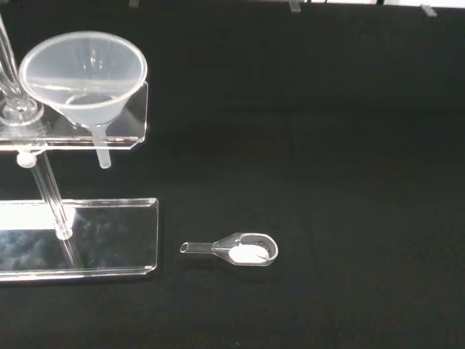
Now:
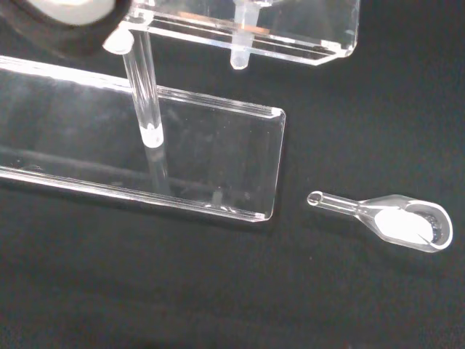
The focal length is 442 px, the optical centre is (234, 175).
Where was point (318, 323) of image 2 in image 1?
[199, 329]
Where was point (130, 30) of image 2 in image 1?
[32, 152]
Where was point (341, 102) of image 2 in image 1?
[196, 186]
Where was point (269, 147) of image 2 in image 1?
[150, 223]
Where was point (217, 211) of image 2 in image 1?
[117, 272]
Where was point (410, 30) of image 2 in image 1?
[235, 135]
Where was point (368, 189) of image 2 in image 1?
[222, 236]
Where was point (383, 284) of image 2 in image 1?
[240, 294]
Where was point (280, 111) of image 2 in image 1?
[155, 199]
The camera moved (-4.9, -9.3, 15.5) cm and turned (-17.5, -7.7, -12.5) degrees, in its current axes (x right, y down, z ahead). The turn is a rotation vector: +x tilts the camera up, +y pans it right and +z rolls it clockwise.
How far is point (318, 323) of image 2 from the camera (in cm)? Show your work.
Same point in image 1: (199, 329)
Lens distortion: small
With the camera's turn undone = (199, 329) rotated by (17.5, 7.7, 12.5) degrees = (242, 185)
Disparity in y = 185 - 323 = -138 px
Pixels from centre = 185 - 175 = 10 px
Depth = (focal length * move down - pixels from centre * move ahead) / disparity = (442 * (-9.3) - 10 * 15.5) / (-138) = (-4110.6 - 155) / (-138) = -4265.6 / (-138) = 30.9 cm
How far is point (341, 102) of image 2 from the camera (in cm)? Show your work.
Same point in image 1: (196, 186)
Lens distortion: small
With the camera's turn undone = (196, 186) rotated by (17.5, 7.7, 12.5) degrees = (269, 46)
Disparity in x = 269 - 341 = -72 px
Pixels from centre = 269 - 234 = 35 px
Depth = (focal length * move right - pixels from centre * move ahead) / disparity = (442 * (-4.9) - 35 * 15.5) / (-72) = (-2165.8 - 542.5) / (-72) = -2708.3 / (-72) = 37.6 cm
